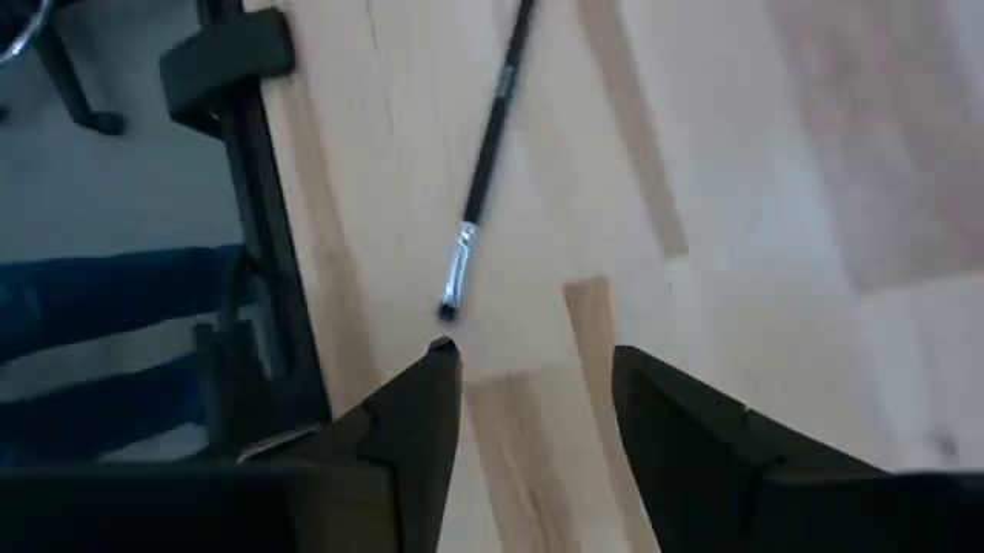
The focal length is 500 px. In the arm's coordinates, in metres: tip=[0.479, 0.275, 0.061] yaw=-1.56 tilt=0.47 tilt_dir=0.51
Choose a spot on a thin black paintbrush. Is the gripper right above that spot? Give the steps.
Thin black paintbrush: at (514, 54)
Going straight down, the gripper lands at: (566, 342)
Gap right in the picture ≈ -0.017 m
Gap up in the picture ≈ 0.099 m
Picture right, in the arm's axes = (cos(yaw), sin(yaw)) = (cos(-1.56), sin(-1.56)) = (0.011, -1.000)
Picture up, in the arm's axes = (-sin(yaw), cos(yaw)) = (1.000, 0.011)
Move = gap right × picture right + gap up × picture up = -0.017 × (0.011, -1.000) + 0.099 × (1.000, 0.011) = (0.099, 0.018) m
New position = tip + move = (0.479, 0.275) + (0.099, 0.018) = (0.578, 0.293) m
Length of the move = √(0.099² + 0.018²) = 0.101 m
Lined up (within 0.02 m)? 0.101 ≥ 0.02, so no
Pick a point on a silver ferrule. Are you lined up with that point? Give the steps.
Silver ferrule: at (469, 229)
Going straight down, the gripper lands at: (566, 342)
Gap right in the picture ≈ -0.034 m
Gap up in the picture ≈ 0.038 m
Picture right, in the arm's axes = (cos(yaw), sin(yaw)) = (cos(-1.56), sin(-1.56)) = (0.011, -1.000)
Picture up, in the arm's axes = (-sin(yaw), cos(yaw)) = (1.000, 0.011)
Move = gap right × picture right + gap up × picture up = -0.034 × (0.011, -1.000) + 0.038 × (1.000, 0.011) = (0.038, 0.034) m
New position = tip + move = (0.479, 0.275) + (0.038, 0.034) = (0.517, 0.309) m
Length of the move = √(0.038² + 0.034²) = 0.051 m
Lined up (within 0.02 m)? 0.051 ≥ 0.02, so no
